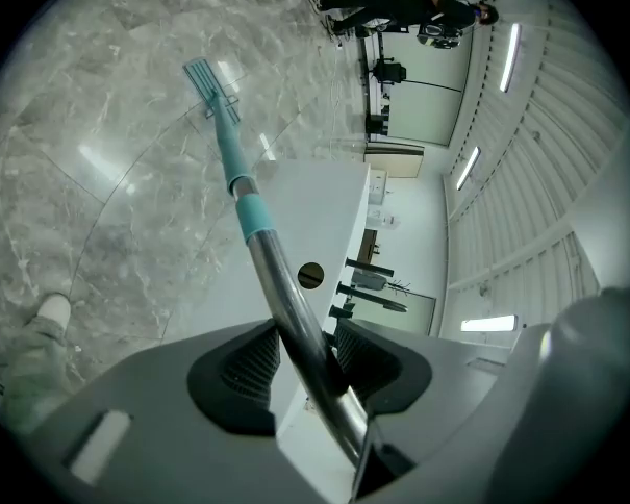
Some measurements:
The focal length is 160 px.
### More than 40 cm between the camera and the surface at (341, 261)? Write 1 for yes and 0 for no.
1

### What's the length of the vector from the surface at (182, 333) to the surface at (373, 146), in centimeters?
576.1 cm

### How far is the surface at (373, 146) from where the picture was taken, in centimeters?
421.2 cm

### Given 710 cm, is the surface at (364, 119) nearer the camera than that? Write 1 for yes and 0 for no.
1

